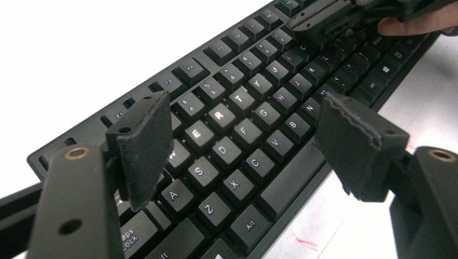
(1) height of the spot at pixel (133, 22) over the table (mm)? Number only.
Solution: 0
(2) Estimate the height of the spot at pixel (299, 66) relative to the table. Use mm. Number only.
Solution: 15
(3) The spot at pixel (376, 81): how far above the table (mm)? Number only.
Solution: 17
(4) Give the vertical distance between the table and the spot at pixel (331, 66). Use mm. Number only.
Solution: 18
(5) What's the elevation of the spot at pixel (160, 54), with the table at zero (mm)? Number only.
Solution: 0
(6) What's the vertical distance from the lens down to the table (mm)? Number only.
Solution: 149
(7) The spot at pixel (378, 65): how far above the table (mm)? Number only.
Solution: 18
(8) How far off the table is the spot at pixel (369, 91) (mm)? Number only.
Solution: 16
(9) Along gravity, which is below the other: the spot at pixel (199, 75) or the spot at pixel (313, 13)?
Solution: spot at pixel (199, 75)
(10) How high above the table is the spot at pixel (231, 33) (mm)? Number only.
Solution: 19
